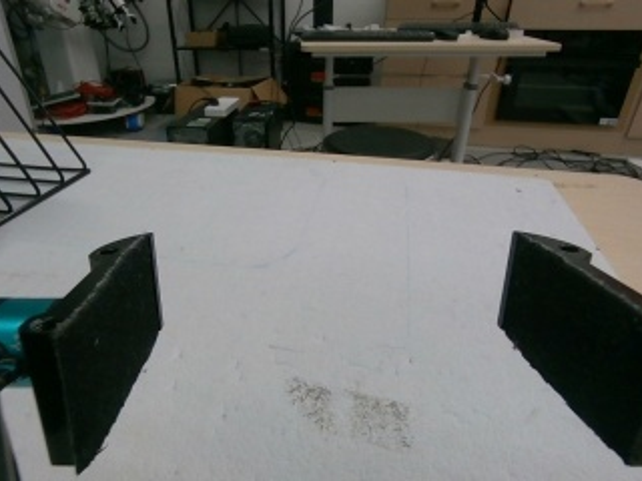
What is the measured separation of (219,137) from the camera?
1701 millimetres

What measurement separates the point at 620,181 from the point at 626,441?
470 millimetres

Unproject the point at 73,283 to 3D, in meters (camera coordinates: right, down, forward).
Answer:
(-0.147, 0.026, 0.246)

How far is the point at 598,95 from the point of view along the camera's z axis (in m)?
2.404

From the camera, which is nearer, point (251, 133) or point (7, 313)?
point (7, 313)

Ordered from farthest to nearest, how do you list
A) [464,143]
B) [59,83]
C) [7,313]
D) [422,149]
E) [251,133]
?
[59,83] → [464,143] → [251,133] → [422,149] → [7,313]

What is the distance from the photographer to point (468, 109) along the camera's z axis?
6.166 feet

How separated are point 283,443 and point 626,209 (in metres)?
0.376

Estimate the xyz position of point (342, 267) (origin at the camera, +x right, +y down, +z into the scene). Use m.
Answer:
(0.012, 0.017, 0.272)

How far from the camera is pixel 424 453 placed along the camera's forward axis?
0.544 feet

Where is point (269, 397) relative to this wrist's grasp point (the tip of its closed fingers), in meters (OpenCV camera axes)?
(-0.021, 0.061, 0.071)

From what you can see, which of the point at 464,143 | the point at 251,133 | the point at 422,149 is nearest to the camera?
the point at 422,149

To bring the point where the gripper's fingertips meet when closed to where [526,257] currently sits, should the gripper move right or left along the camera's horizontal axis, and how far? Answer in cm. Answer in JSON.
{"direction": "right", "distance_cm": 4.5}

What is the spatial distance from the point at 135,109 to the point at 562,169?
253.2cm

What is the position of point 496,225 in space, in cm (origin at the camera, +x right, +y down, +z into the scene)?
(12.7, -1.1, 32.8)

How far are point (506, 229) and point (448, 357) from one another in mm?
148

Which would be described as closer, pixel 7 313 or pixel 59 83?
pixel 7 313

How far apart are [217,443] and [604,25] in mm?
2672

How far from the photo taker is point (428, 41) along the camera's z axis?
4.765 ft

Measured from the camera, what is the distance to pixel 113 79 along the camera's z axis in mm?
3000

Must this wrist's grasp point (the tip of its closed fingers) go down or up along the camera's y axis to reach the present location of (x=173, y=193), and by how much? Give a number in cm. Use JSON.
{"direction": "up", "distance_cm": 4.6}

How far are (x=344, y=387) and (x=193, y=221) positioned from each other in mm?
183

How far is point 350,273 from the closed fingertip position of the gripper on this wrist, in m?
0.156

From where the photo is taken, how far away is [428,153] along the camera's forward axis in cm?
117.6

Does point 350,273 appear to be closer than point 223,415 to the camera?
No

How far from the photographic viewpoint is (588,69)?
2.349 meters

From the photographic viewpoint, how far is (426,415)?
180 mm
